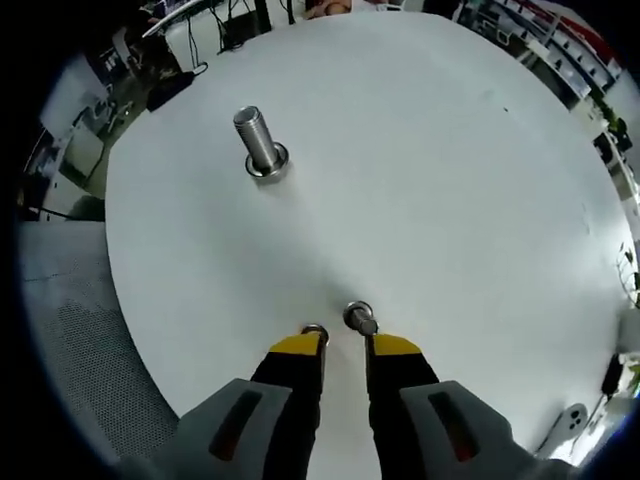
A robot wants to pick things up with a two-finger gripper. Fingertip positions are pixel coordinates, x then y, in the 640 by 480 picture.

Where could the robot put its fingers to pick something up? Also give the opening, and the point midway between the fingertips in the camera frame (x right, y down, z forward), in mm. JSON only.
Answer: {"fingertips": [[232, 149], [289, 137]], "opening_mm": 46, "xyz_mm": [-55, -73, 137]}

